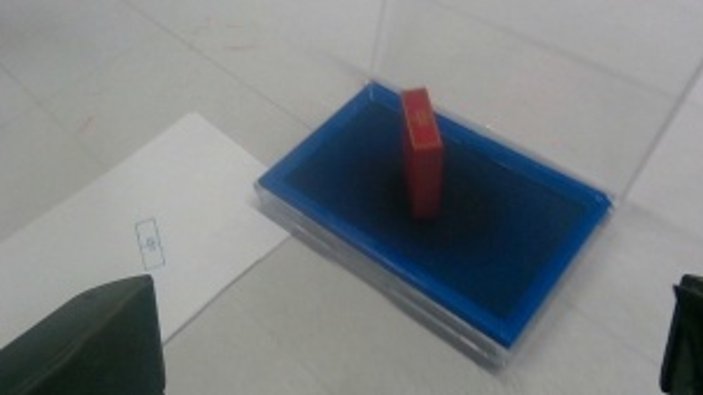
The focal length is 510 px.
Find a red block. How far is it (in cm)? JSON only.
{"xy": [422, 152], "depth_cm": 18.0}
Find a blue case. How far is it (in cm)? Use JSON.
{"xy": [524, 252], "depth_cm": 20.3}
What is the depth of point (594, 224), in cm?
20.7
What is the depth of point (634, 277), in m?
0.210
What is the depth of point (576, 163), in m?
0.243
